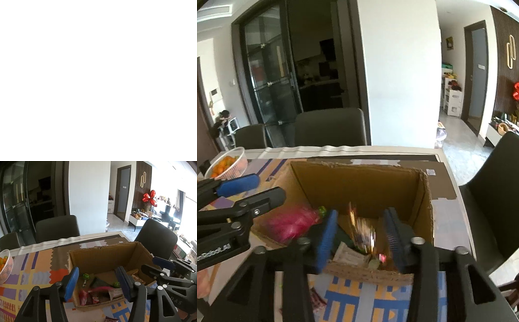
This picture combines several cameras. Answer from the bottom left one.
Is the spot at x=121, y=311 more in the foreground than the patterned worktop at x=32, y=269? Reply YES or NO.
YES

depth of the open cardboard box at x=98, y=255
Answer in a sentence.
I'd say 243 mm.

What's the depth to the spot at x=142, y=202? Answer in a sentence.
The camera is 2102 mm from the spot at x=142, y=202.

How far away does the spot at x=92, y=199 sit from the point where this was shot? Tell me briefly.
Roughly 1121 mm.

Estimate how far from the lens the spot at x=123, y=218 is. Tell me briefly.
Roughly 2839 mm from the viewpoint.

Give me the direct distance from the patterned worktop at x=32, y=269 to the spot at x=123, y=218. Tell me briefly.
Best guess: 3007 mm.

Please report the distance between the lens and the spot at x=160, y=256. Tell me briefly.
Approximately 549 mm.

